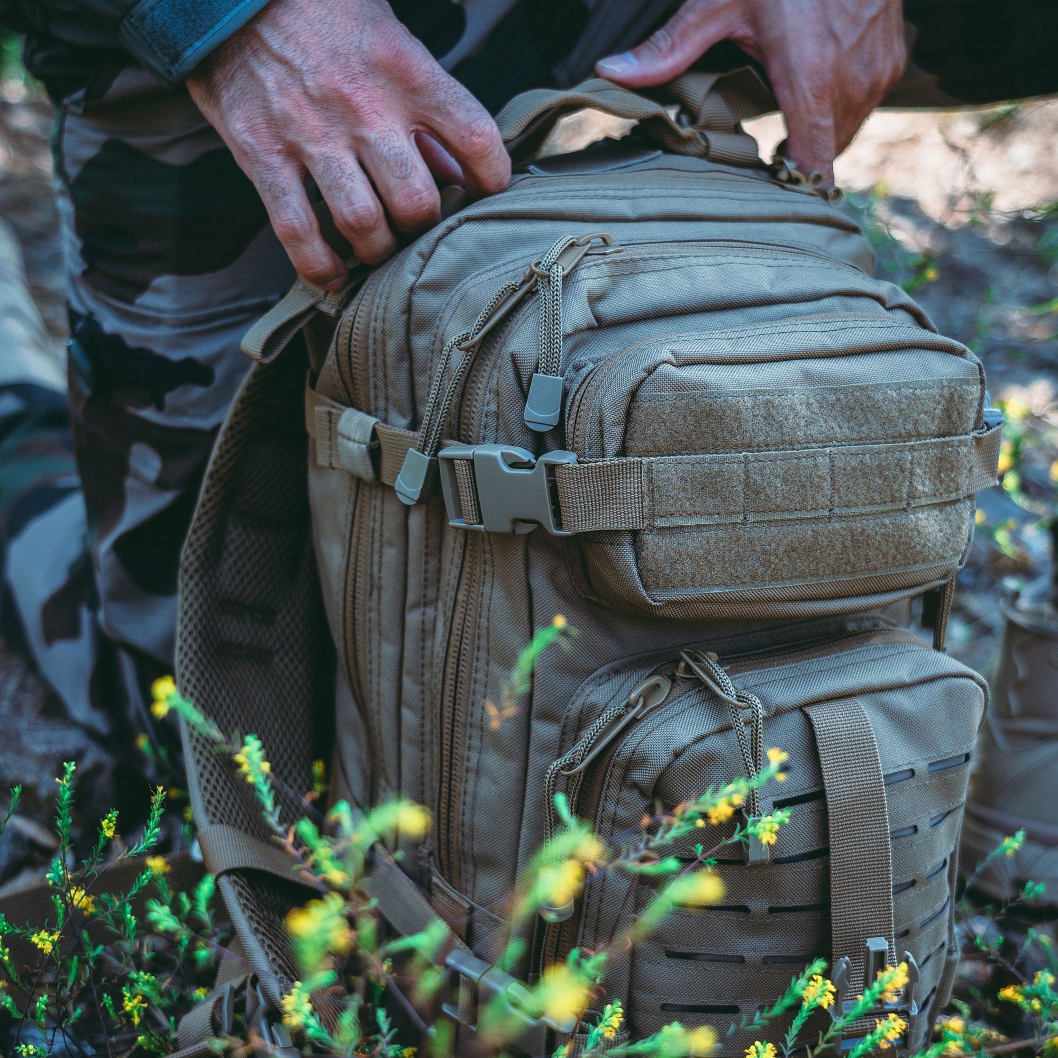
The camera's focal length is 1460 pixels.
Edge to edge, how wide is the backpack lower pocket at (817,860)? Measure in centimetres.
19.7 cm
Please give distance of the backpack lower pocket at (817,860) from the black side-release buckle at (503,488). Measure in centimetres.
18.5 cm
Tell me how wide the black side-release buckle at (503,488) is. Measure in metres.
0.033 m
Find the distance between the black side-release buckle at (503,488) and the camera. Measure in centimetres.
55.2 cm
